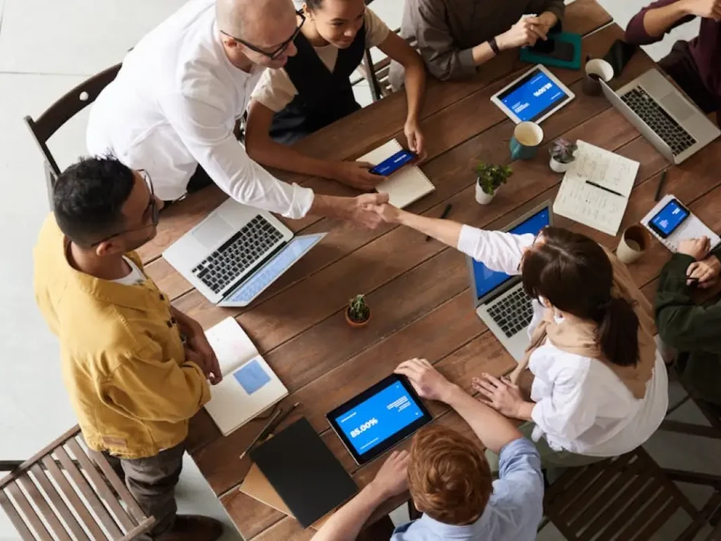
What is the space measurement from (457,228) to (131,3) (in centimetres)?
256

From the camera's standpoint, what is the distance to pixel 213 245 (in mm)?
2076

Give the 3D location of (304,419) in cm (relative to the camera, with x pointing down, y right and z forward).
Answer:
(42, -16, 188)

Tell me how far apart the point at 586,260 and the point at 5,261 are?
255 centimetres

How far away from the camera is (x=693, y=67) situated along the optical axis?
277 centimetres

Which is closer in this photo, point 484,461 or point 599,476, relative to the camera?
point 484,461

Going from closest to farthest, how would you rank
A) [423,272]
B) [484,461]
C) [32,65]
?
[484,461], [423,272], [32,65]

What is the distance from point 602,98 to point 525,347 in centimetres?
101

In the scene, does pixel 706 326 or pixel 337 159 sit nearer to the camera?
pixel 706 326

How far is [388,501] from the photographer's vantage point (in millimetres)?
1779

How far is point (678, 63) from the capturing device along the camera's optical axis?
281 centimetres

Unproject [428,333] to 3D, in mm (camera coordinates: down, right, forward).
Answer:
(191, 205, 2014)

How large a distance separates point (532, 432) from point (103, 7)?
3120mm

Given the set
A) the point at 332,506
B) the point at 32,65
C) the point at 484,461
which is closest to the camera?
the point at 484,461

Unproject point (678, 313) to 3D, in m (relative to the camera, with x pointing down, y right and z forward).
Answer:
(0.13, 0.94, 1.97)

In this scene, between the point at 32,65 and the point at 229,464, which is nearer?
the point at 229,464

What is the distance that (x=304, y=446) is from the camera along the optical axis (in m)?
1.84

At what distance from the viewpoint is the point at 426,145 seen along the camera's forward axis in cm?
230

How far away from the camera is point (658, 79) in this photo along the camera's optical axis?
94.7 inches

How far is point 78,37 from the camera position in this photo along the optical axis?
3.49m

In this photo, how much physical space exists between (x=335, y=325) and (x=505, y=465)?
0.63m

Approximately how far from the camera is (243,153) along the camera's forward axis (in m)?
1.95

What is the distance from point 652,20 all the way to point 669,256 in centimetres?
89
